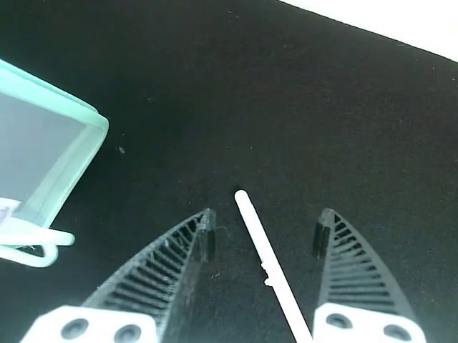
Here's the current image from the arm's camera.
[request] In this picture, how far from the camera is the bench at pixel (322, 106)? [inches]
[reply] Depth: 12.5in.
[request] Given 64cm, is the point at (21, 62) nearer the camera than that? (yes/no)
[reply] yes
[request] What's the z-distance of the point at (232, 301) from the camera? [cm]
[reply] Estimated at 27.2cm.
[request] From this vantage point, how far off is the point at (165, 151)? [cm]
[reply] 31.0cm, roughly.
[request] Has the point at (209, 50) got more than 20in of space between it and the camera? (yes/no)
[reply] no
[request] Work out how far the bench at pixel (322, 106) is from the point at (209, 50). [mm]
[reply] They're about 128mm apart.
